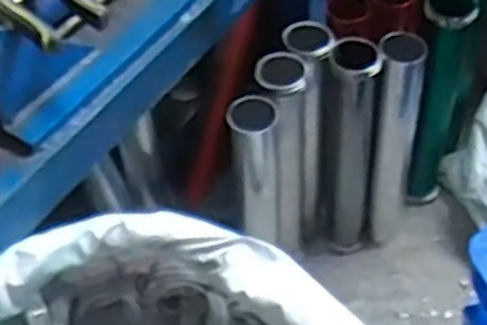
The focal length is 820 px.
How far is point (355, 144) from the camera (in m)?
1.010
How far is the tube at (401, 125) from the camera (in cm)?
103.0
